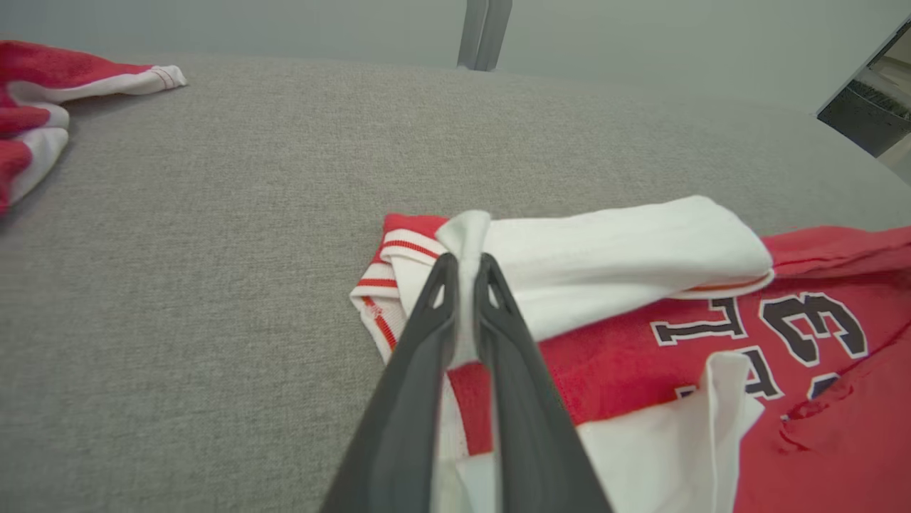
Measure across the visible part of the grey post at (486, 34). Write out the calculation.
Physical size ≈ 7.5 cm
Endpoints: (462, 30), (503, 37)
Size in the image = √((503 - 462)² + (37 - 30)²) = 42 px
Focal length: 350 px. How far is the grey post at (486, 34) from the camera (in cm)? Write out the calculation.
Distance from the camera = focal length × physical size / size in the image = 350 × 7.5 / 42 = 62.5 cm
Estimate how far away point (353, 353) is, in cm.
14.6
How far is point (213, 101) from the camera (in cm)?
23.3
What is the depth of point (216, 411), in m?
0.125
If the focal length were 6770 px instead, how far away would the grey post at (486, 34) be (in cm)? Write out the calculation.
Distance from the camera = focal length × physical size / size in the image = 6770 × 7.5 / 42 = 1208.9 cm
